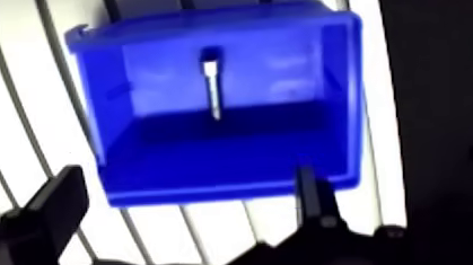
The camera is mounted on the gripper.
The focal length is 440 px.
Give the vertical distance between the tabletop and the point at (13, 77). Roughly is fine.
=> ~0 millimetres.
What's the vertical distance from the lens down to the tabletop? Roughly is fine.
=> ~284 millimetres.
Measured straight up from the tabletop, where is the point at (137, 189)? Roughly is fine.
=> ~64 millimetres.
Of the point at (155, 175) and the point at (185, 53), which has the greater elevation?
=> The point at (155, 175).
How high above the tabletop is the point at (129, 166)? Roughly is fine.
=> ~38 millimetres.
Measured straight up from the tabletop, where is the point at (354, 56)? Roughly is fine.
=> ~71 millimetres.
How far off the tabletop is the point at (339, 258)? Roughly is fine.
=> ~196 millimetres.
